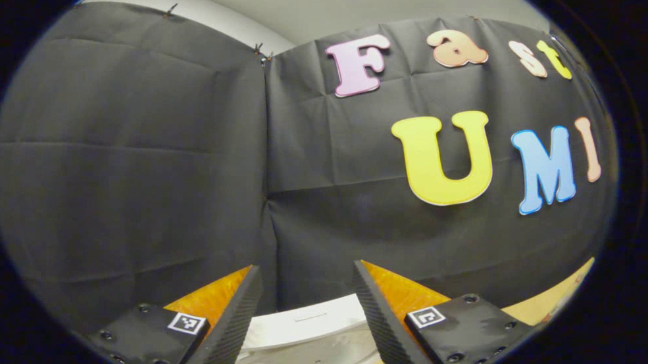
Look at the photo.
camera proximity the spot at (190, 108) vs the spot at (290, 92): spot at (190, 108)
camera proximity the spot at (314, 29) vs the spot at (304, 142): spot at (304, 142)
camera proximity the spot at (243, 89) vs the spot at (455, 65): spot at (455, 65)
